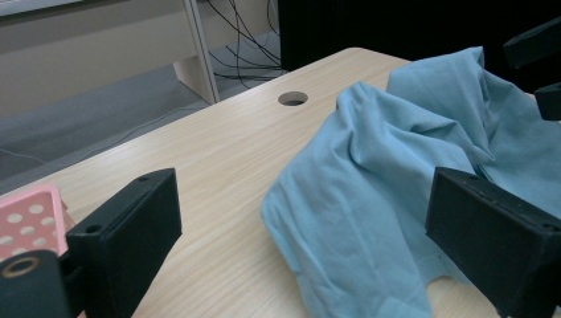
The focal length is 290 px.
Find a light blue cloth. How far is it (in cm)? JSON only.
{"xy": [450, 118], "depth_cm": 21.7}
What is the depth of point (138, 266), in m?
0.07
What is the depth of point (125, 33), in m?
1.31
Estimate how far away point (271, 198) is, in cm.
23.8
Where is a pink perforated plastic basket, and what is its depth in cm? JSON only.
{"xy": [36, 221], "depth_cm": 23.7}
